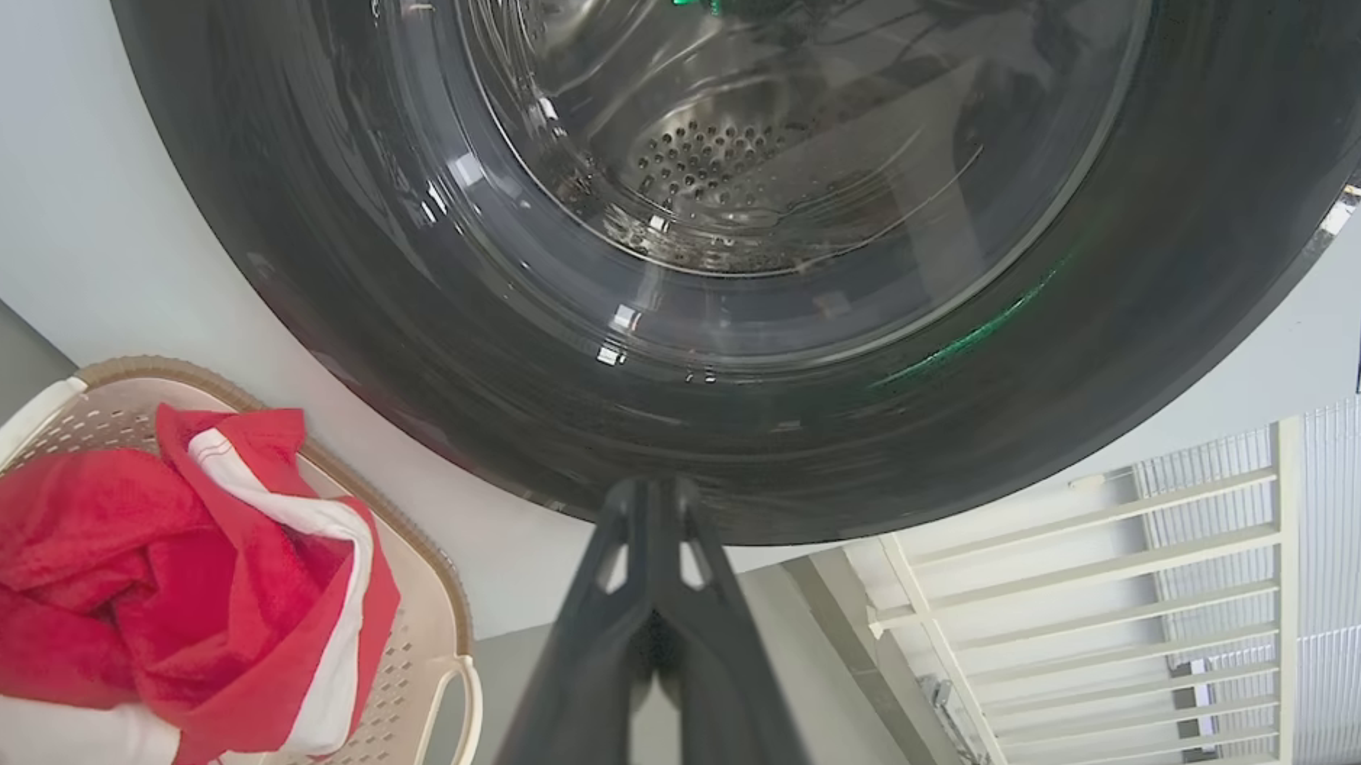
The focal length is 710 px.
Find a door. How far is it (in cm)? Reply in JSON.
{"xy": [335, 254], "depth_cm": 31.3}
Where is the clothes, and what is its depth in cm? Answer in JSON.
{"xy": [118, 586], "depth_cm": 33.0}
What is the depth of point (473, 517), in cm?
46.2
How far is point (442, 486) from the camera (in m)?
0.45
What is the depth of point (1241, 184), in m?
0.25
